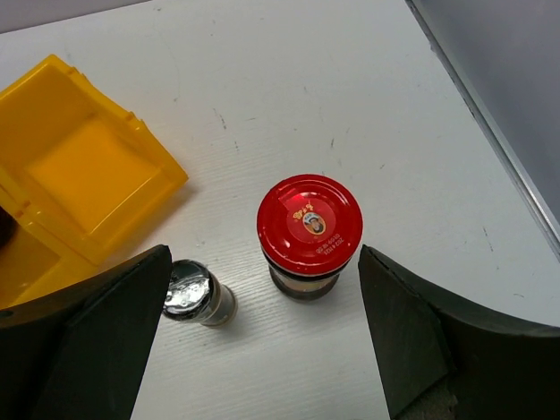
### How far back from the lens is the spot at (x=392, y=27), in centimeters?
The spot at (x=392, y=27) lies at roughly 45 centimeters from the camera.

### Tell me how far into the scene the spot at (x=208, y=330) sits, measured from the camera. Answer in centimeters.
The estimated depth of the spot at (x=208, y=330) from the camera is 32 centimeters.

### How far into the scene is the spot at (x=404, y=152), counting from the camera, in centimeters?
Along the camera's viewing axis, the spot at (x=404, y=152) is 38 centimeters out.

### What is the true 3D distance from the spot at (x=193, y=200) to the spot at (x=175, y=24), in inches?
The distance separating the spot at (x=193, y=200) and the spot at (x=175, y=24) is roughly 10 inches.

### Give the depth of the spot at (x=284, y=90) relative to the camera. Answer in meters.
In this image, the depth of the spot at (x=284, y=90) is roughly 0.42 meters.

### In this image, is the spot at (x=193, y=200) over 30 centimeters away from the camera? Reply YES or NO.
YES

